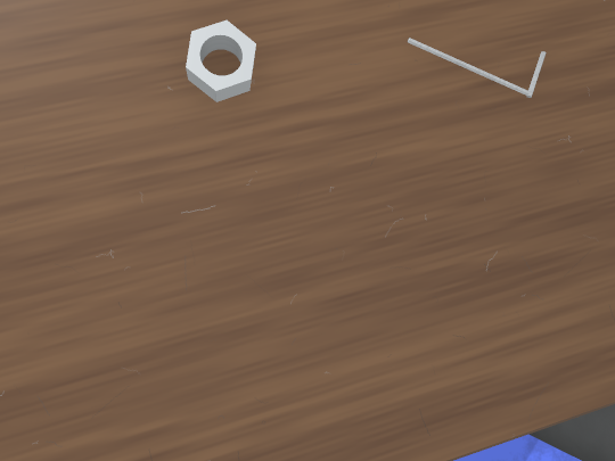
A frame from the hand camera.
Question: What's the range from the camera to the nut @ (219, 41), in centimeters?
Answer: 28.2 cm

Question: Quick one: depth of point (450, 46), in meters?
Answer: 0.310 m

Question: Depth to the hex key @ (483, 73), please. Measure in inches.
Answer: 12.2 in

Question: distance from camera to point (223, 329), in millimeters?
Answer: 277 mm

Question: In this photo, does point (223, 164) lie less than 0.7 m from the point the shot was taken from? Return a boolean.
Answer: true

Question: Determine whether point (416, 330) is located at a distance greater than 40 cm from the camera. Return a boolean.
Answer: false

